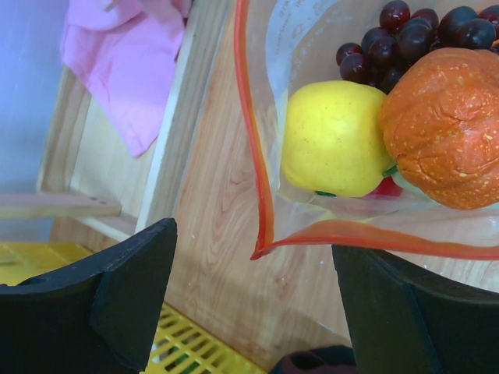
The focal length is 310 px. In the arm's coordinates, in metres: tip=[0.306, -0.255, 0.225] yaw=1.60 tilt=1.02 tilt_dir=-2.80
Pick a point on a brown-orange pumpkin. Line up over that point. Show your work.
Brown-orange pumpkin: at (439, 116)
Spot straight below the gripper: (339, 220)
Error right in the picture ≈ 0.080 m
Error up in the picture ≈ 0.050 m
Picture right, in the arm's axes = (cos(yaw), sin(yaw)) = (cos(1.60), sin(1.60)) = (-0.029, 1.000)
Picture up, in the arm's axes = (-sin(yaw), cos(yaw)) = (-1.000, -0.029)
Move = error right · picture right + error up · picture up = 0.080 · (-0.029, 1.000) + 0.050 · (-1.000, -0.029) = (-0.052, 0.079) m
Goal = tip + move = (0.306, -0.255) + (-0.052, 0.079) = (0.254, -0.176) m
Distance to move = √((-0.052)² + 0.079²) = 0.095 m
Lined up already (within 0.02 m)? 0.095 ≥ 0.02, so no
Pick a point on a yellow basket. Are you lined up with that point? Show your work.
Yellow basket: at (184, 350)
Spot straight below the gripper: (339, 220)
Error right in the picture ≈ -0.149 m
Error up in the picture ≈ -0.145 m
Picture right, in the arm's axes = (cos(yaw), sin(yaw)) = (cos(1.60), sin(1.60)) = (-0.029, 1.000)
Picture up, in the arm's axes = (-sin(yaw), cos(yaw)) = (-1.000, -0.029)
Move = error right · picture right + error up · picture up = -0.149 · (-0.029, 1.000) + (-0.145) · (-1.000, -0.029) = (0.149, -0.145) m
Goal = tip + move = (0.306, -0.255) + (0.149, -0.145) = (0.455, -0.400) m
Distance to move = √(0.149² + (-0.145)²) = 0.208 m
Lined up (within 0.02 m)? 0.208 ≥ 0.02, so no
